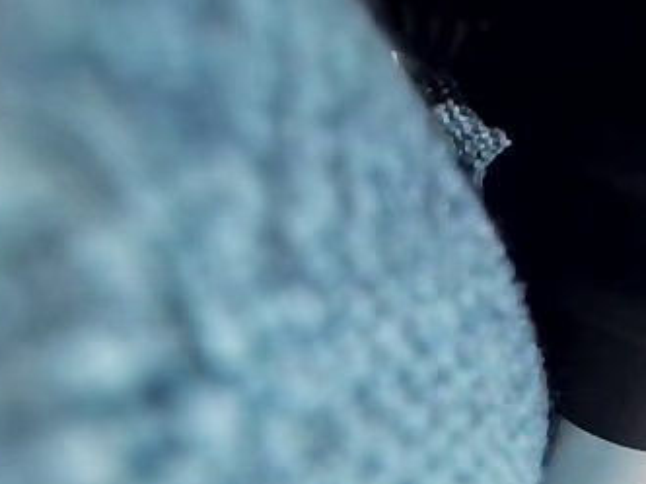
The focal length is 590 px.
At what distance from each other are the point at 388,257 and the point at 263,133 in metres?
0.01

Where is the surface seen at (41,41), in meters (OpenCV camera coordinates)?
(-0.016, -0.011, 0.041)

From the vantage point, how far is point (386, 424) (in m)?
0.05

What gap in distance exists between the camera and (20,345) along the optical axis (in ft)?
0.12

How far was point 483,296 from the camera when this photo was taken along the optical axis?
0.210 ft

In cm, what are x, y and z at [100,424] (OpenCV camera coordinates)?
(-1.3, 1.1, 3.7)

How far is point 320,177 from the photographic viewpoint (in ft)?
0.16

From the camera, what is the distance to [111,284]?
4.0cm

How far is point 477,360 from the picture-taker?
2.31 inches

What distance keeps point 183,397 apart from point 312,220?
0.055 ft

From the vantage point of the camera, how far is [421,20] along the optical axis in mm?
77

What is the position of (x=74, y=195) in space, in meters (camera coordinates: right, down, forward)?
(-0.014, -0.002, 0.040)

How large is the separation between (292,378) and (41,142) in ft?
0.07

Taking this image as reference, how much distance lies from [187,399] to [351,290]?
1.6 cm

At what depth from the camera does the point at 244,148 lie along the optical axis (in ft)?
0.15

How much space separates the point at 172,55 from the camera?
44 mm
